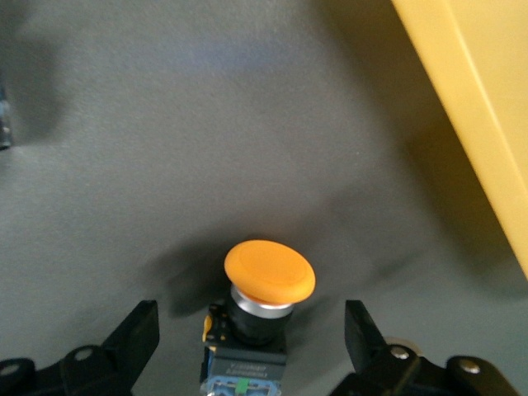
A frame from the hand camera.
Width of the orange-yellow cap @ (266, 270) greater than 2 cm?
yep
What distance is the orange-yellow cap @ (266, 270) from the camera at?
5.1 in
